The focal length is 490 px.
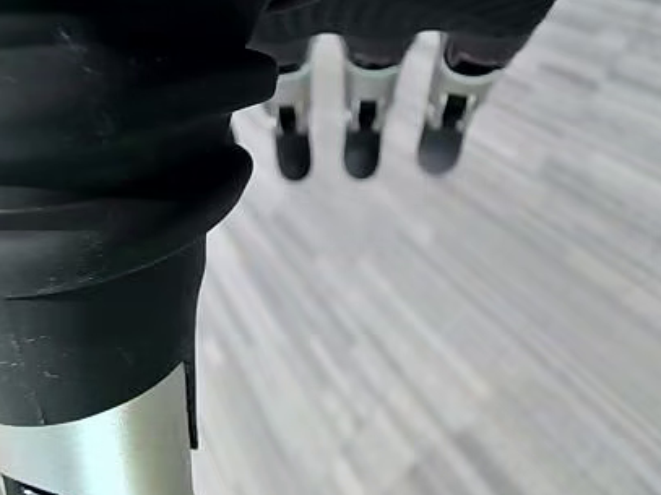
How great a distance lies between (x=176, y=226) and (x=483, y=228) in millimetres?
677

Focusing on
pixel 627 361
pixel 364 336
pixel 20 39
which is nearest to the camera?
pixel 20 39

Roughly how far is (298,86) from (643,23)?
0.646 metres

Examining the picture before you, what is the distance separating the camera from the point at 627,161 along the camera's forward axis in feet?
1.943

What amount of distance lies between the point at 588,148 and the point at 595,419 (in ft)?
1.041

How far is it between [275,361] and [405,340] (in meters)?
0.303

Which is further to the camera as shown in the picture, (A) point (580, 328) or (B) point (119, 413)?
(A) point (580, 328)

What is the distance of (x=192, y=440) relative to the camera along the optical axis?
10.7 cm

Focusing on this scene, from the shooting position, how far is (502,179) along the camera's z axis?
687 mm

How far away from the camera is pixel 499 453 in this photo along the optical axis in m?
0.644

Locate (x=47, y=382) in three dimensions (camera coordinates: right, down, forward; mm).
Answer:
(-37, 18, 64)

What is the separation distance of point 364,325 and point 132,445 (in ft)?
2.465

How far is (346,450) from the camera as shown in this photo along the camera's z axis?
0.813 meters

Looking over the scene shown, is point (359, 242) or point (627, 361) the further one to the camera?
point (359, 242)

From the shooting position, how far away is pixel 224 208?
2.66 inches

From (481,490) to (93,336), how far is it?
69.6 cm

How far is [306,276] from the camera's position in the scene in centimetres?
92.2

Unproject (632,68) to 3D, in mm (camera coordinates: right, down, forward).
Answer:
(360, -215, 604)

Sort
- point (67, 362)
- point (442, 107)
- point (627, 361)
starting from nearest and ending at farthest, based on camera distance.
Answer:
point (67, 362)
point (442, 107)
point (627, 361)

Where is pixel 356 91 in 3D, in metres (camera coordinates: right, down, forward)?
(0.008, -0.045, 0.141)

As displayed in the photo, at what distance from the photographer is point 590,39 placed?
25.19 inches

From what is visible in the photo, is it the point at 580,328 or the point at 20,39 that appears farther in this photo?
the point at 580,328

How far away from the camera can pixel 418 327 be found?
74.6 centimetres
